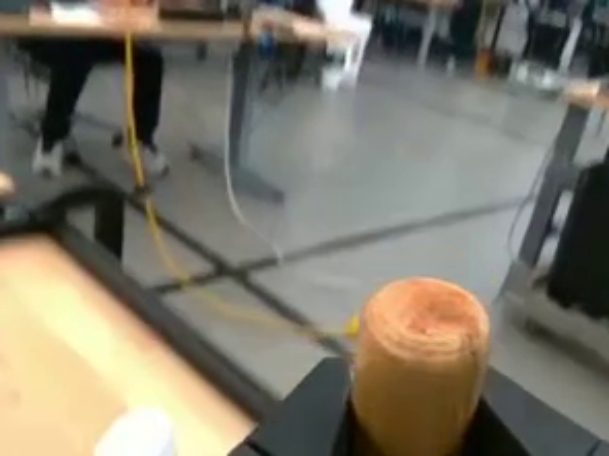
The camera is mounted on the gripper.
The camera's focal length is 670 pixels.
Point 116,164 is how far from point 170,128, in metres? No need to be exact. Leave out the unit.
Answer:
0.75
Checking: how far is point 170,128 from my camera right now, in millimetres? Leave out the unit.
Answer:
3929
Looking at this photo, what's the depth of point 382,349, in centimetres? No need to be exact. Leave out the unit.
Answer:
8
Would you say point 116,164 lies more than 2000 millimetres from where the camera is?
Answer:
yes
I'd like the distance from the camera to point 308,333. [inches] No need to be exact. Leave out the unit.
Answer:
85
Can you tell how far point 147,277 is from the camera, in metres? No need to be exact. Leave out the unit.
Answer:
2.34
